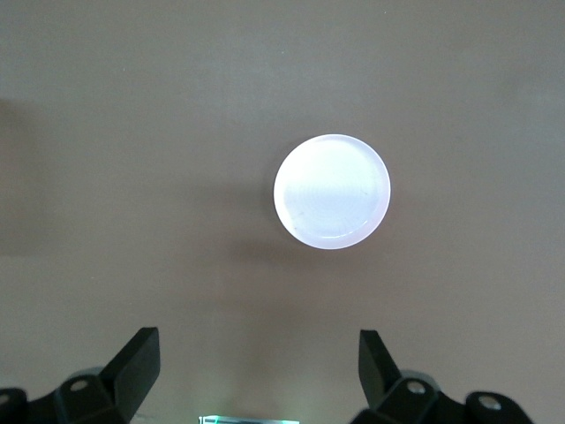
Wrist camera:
The white plate near [332, 183] is approximately 7.3 in in width.
The camera's distance to the white plate near [332, 183] comes out to 21.6 in.
